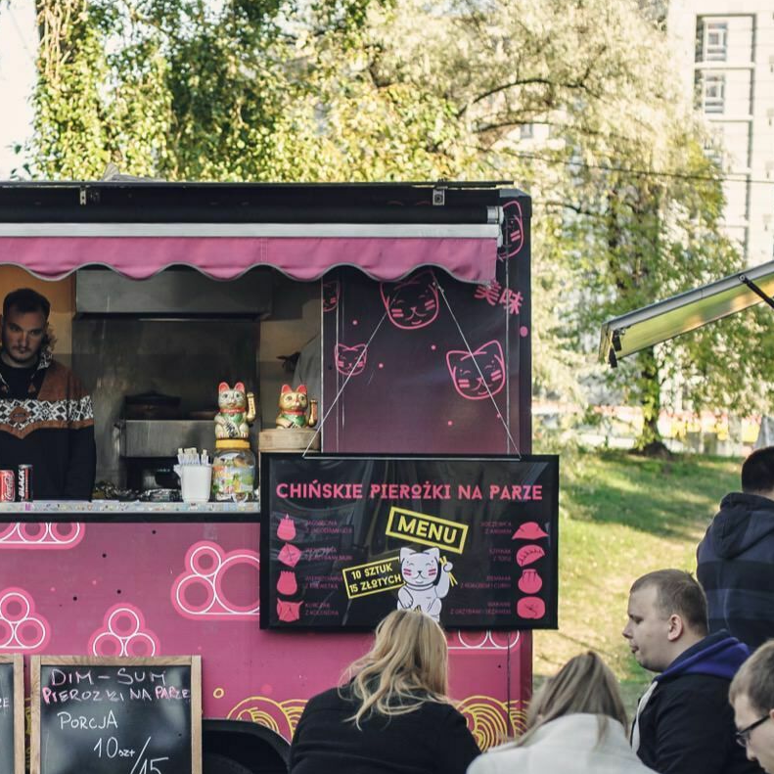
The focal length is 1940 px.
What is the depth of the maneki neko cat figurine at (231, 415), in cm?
891.4
